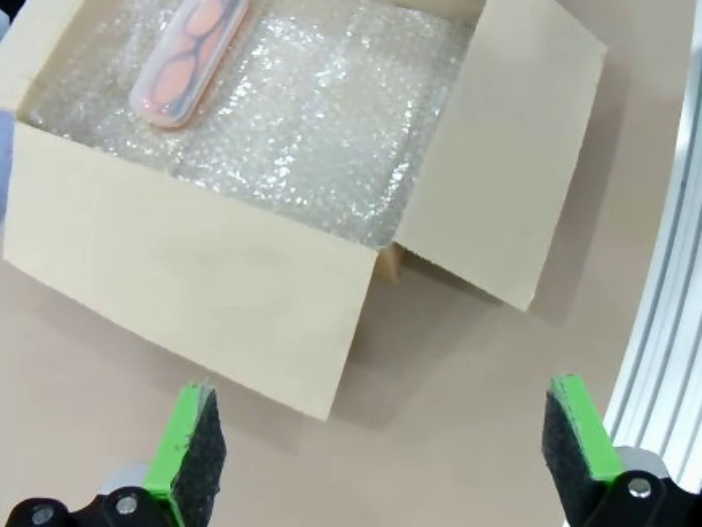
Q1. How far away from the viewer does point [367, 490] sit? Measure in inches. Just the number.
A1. 16.8

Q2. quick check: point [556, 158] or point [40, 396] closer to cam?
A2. point [556, 158]

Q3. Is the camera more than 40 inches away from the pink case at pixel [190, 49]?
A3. No

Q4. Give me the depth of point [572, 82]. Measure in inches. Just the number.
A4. 16.4

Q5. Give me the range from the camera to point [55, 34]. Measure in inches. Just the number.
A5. 18.2

